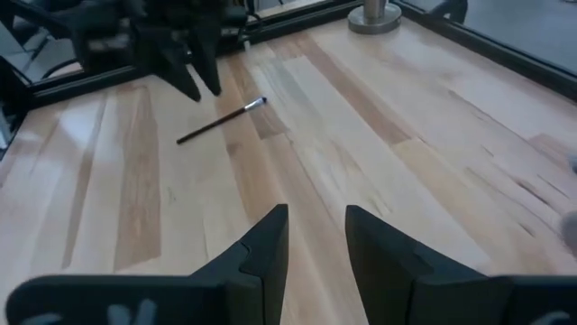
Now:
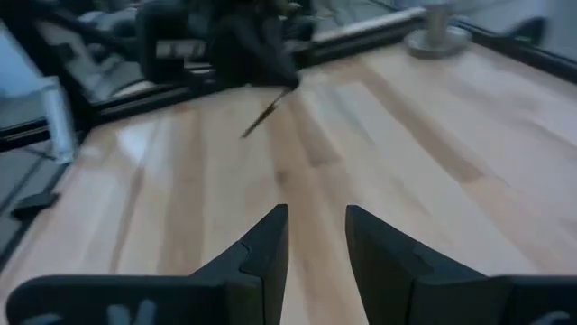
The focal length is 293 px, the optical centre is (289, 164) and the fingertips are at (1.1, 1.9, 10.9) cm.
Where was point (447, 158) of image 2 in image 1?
[381, 124]
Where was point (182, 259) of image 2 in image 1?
[140, 239]
